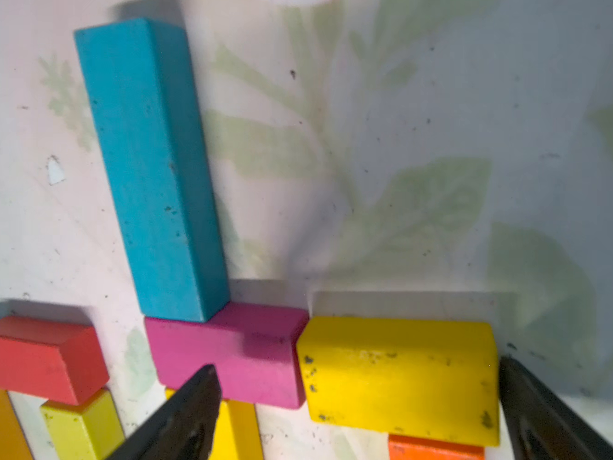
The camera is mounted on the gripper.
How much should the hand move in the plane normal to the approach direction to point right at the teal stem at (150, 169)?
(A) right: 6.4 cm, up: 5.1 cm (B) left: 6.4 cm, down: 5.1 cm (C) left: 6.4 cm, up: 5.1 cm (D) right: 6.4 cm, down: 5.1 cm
(C) left: 6.4 cm, up: 5.1 cm
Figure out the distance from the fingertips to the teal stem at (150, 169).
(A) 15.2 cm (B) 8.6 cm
(B) 8.6 cm
